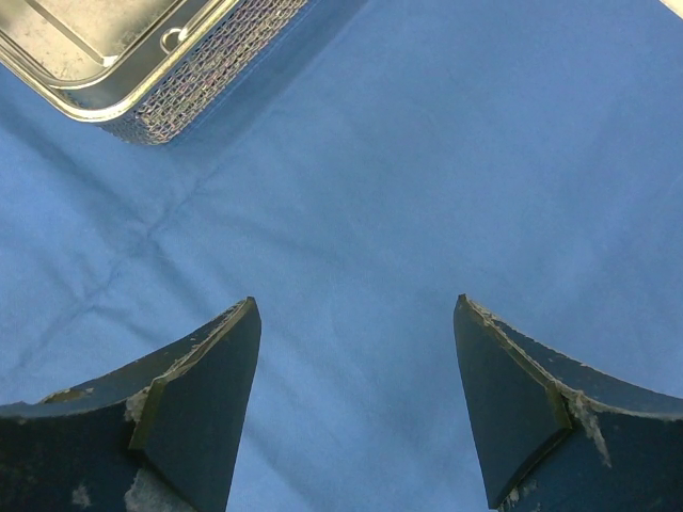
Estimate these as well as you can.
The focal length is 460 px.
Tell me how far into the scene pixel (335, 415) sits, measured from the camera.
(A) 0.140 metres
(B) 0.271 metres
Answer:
B
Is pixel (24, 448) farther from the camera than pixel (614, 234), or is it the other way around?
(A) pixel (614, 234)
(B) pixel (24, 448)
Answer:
A
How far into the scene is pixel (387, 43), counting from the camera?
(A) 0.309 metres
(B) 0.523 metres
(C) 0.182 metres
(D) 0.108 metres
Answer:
A
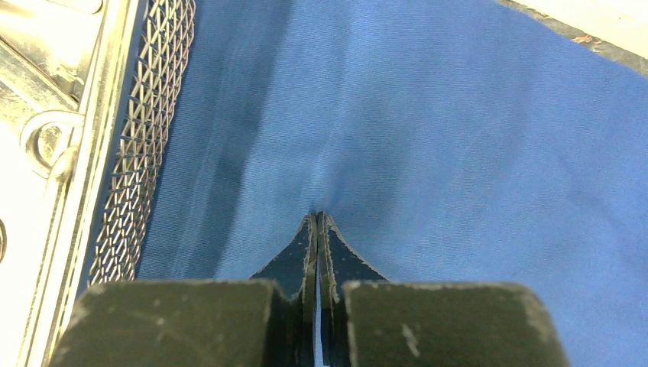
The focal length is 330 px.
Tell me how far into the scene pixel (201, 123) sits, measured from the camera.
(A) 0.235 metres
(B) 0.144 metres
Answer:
B
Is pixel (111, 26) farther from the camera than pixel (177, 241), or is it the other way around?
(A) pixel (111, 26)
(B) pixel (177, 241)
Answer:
B
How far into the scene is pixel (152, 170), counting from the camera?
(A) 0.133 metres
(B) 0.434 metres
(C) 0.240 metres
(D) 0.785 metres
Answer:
A
